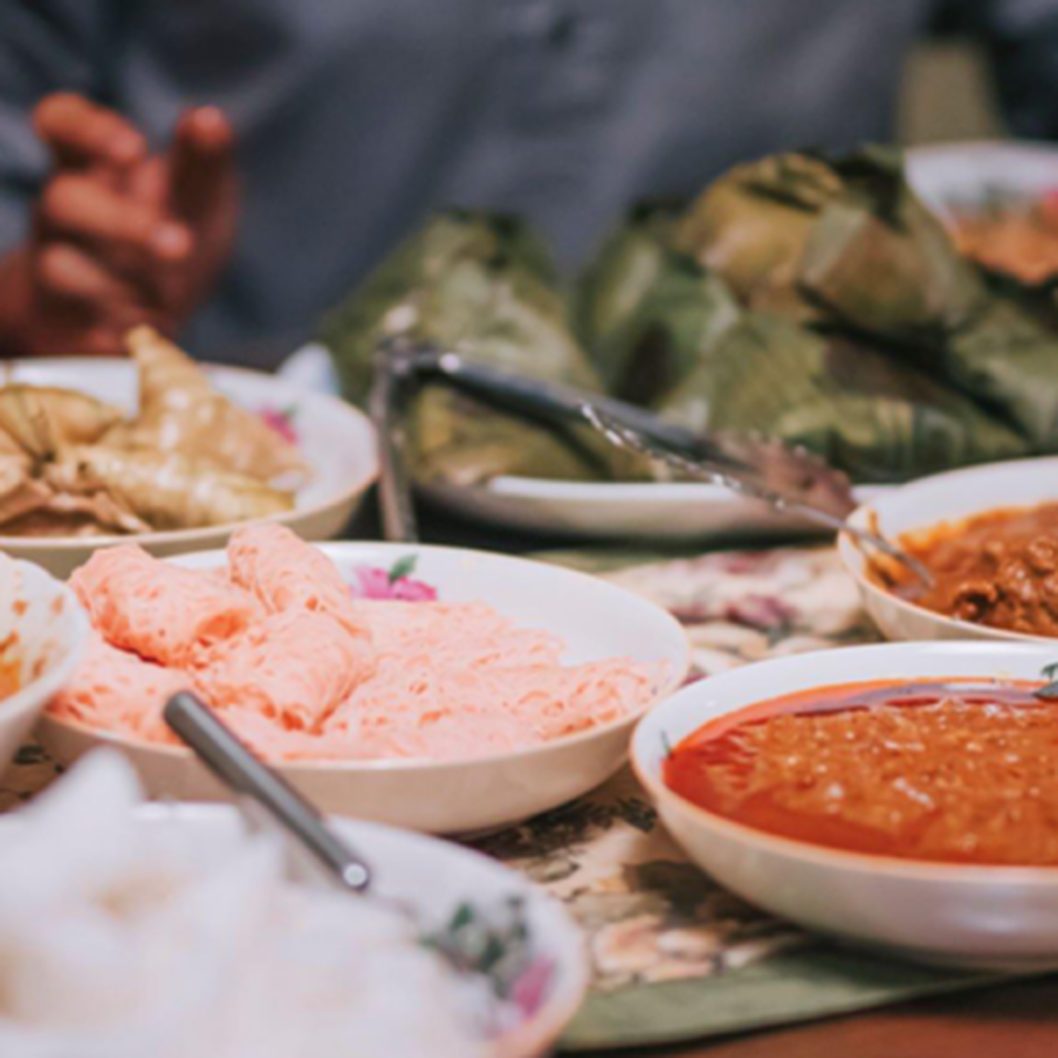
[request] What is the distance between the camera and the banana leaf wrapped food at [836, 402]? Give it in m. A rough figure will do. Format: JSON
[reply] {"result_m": 1.04}
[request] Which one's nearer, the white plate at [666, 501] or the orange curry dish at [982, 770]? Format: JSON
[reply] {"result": "orange curry dish"}
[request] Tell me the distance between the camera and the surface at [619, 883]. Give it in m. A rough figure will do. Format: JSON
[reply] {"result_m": 0.74}
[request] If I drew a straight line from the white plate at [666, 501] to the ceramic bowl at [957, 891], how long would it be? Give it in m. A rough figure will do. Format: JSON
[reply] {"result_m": 0.32}
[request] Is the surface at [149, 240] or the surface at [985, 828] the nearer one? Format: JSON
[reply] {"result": "surface at [985, 828]"}
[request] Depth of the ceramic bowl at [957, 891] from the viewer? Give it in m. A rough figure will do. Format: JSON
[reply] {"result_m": 0.66}
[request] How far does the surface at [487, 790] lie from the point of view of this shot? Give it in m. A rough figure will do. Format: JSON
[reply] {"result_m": 0.72}
